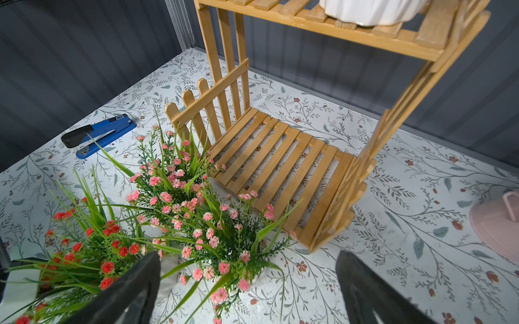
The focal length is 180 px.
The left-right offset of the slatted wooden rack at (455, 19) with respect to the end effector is 0.174 metres to the right.
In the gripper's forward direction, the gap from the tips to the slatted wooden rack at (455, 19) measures 0.131 metres.
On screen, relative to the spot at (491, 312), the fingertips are higher.
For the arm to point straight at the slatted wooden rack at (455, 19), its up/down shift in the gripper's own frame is 0.119 metres up.
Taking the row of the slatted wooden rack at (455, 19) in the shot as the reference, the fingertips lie below it.
